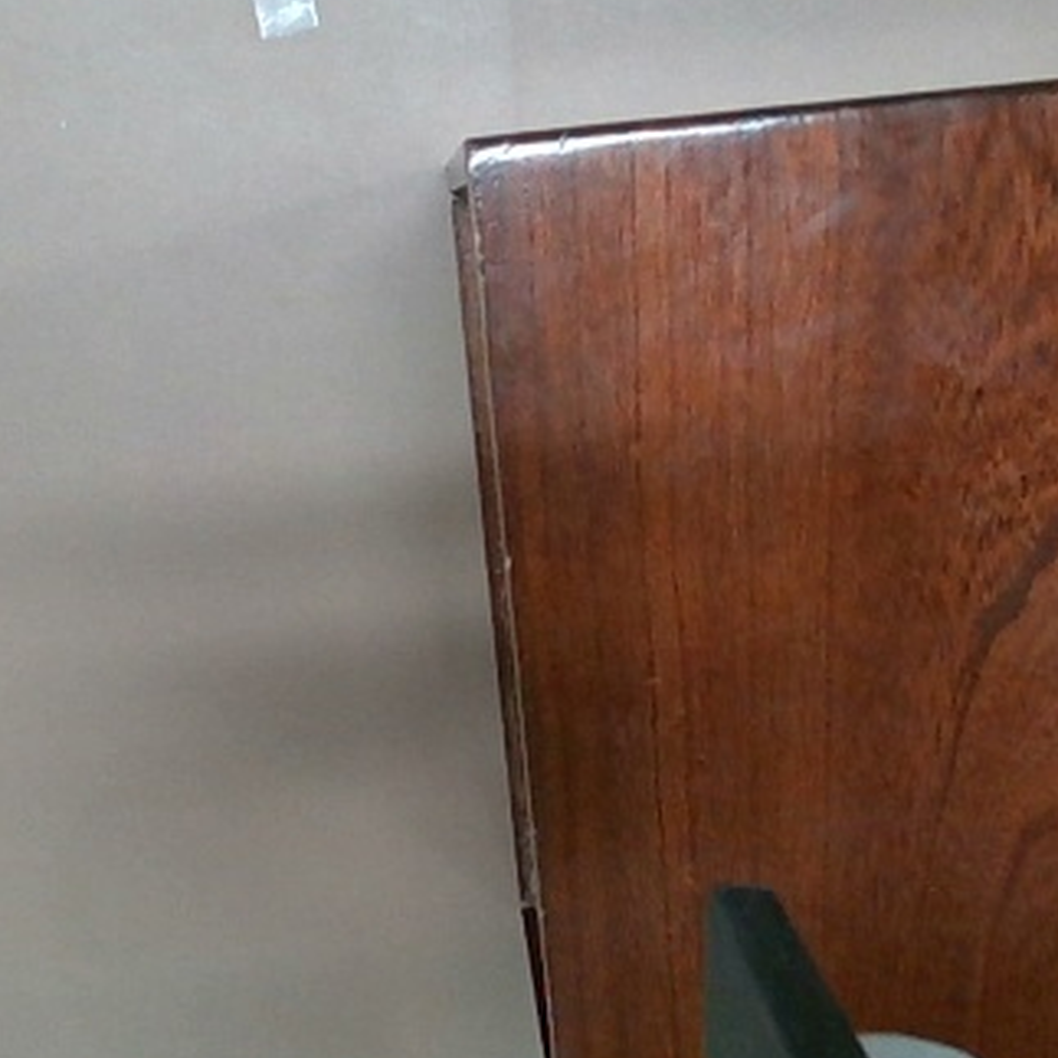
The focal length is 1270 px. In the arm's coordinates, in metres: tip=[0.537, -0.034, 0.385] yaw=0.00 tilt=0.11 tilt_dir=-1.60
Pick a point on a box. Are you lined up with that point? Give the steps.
Box: pixel (961, 620)
Where the gripper would land: (395, 401)
Error right in the image ~ 0.160 m
Error up in the image ~ -0.029 m
Image right, in the arm's axes = (cos(yaw), sin(yaw)) = (cos(0.00), sin(0.00)) = (1.000, 0.000)
Image up, in the arm's axes = (-sin(yaw), cos(yaw)) = (0.000, 1.000)
Move = error right * image right + error up * image up = 0.160 * (1.000, 0.000) + (-0.029) * (0.000, 1.000) = (0.160, -0.029) m
Goal = tip + move = (0.537, -0.034) + (0.160, -0.029) = (0.697, -0.063) m
Distance to move = sqrt(0.160**2 + (-0.029)**2) = 0.163 m
Lined up (within 0.02 m)? 0.163 >= 0.02, so no
